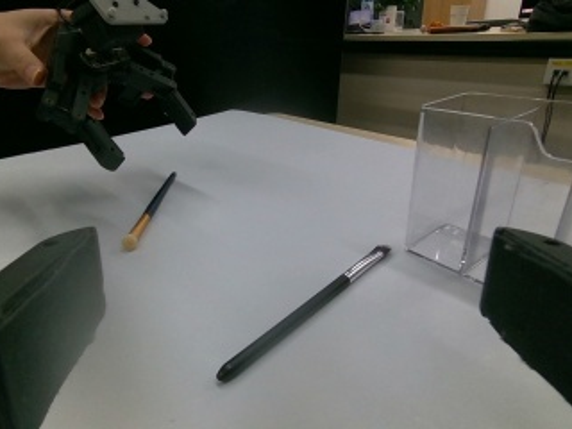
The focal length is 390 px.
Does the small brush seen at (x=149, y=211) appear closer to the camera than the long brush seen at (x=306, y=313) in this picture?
no

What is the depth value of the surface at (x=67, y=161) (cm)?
Looks like 49.2 centimeters.

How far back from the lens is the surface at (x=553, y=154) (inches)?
Somewhere near 9.9 inches.

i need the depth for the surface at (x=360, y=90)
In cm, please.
180.8 centimeters.

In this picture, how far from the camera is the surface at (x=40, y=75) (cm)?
Maybe 28.6 centimeters.

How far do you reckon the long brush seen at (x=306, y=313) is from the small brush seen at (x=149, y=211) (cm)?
approx 18.7 centimeters

